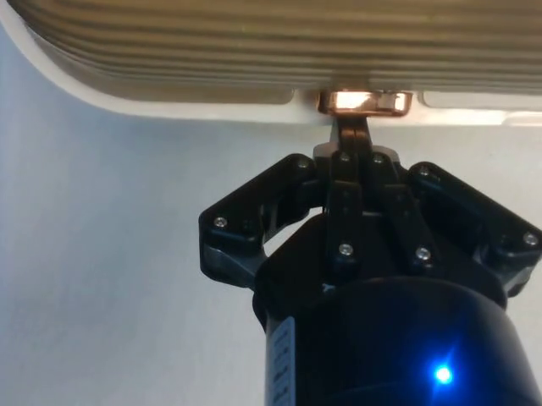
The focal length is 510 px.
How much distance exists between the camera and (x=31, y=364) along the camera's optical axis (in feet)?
1.61

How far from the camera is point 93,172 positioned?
42.4 cm

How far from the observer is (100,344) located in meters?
0.48

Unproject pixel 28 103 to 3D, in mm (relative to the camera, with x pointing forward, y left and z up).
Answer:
(404, 190, 84)

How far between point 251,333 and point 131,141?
207 millimetres

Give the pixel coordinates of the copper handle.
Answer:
[365, 101]

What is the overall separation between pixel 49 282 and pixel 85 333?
0.194ft

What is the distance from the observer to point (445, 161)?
1.393ft

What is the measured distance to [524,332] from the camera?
48.8cm

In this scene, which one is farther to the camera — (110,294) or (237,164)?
(110,294)

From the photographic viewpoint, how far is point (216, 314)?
0.47m

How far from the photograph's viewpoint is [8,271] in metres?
0.46

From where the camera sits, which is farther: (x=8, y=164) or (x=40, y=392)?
(x=40, y=392)

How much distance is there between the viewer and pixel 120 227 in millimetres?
442

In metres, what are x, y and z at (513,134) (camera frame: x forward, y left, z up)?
(0.417, -0.194, 0.062)

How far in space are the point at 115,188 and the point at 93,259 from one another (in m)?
0.07

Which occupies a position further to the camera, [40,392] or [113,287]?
[40,392]

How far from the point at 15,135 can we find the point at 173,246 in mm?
153
